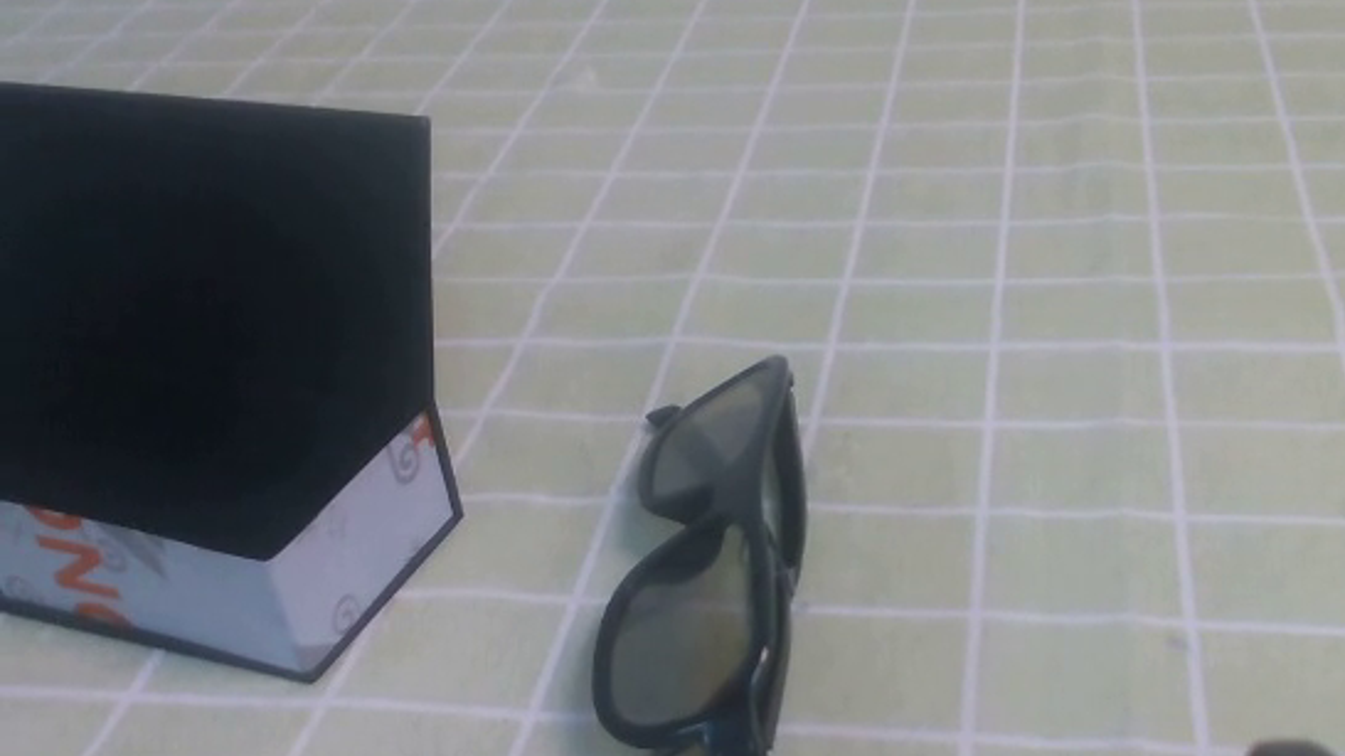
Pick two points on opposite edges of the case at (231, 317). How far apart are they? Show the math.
Real size: about 13.7 cm
Endpoints: (231, 102), (231, 663)
Size in the image = 663 - 102 = 561 px
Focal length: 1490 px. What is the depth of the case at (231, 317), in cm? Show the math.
Distance from the camera = focal length * real size / size in the image = 1490 * 13.7 / 561 = 36.4 cm
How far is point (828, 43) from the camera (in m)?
0.643
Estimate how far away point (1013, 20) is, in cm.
64.6
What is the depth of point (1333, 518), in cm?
37.7
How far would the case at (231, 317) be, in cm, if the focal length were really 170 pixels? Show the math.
Distance from the camera = focal length * real size / size in the image = 170 * 13.7 / 561 = 4.2 cm
